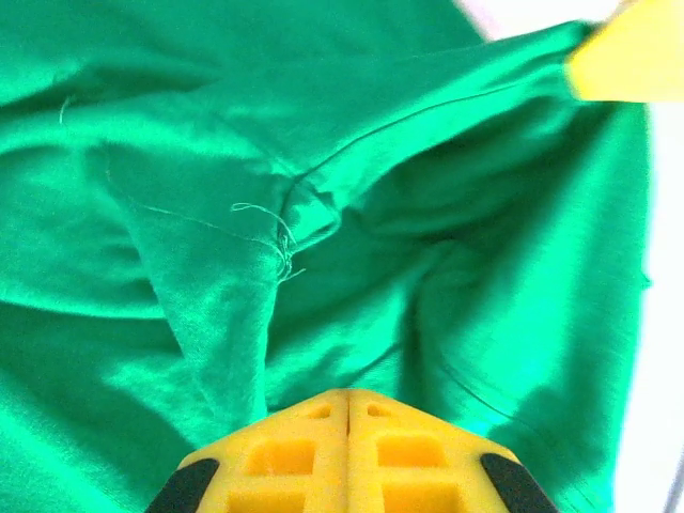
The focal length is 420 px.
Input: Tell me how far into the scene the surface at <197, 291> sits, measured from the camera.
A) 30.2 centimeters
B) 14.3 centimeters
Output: B
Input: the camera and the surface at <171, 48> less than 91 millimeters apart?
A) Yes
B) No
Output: B
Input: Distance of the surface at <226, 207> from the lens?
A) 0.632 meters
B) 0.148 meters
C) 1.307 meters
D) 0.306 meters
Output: B
